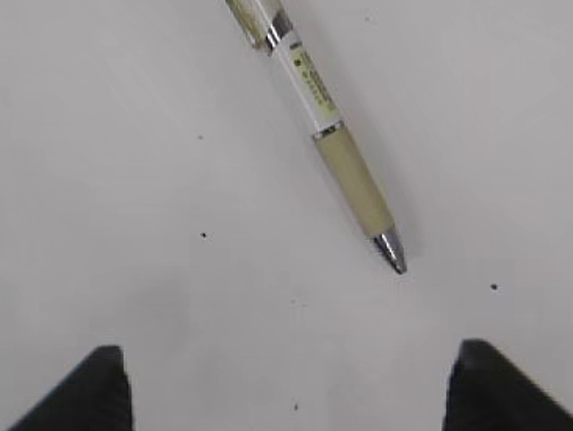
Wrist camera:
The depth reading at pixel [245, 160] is 261 millimetres.
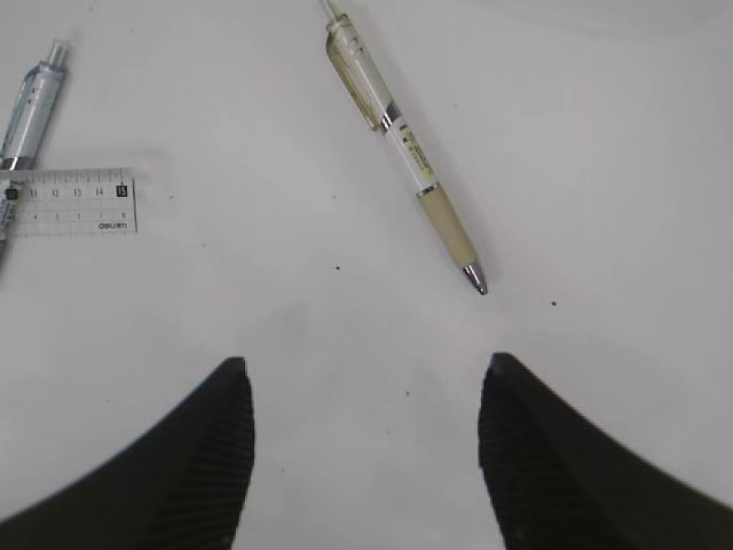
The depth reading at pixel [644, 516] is 65 millimetres.
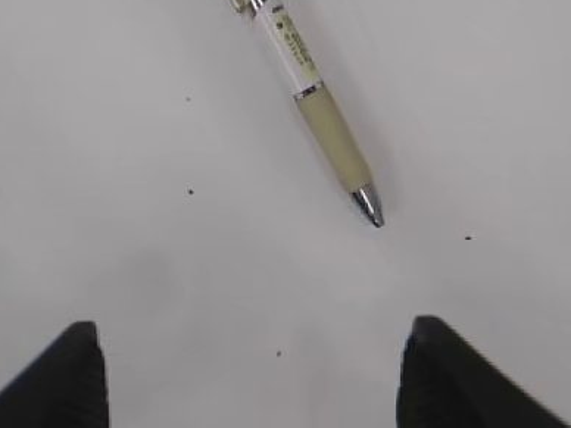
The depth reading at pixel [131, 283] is 262 millimetres.
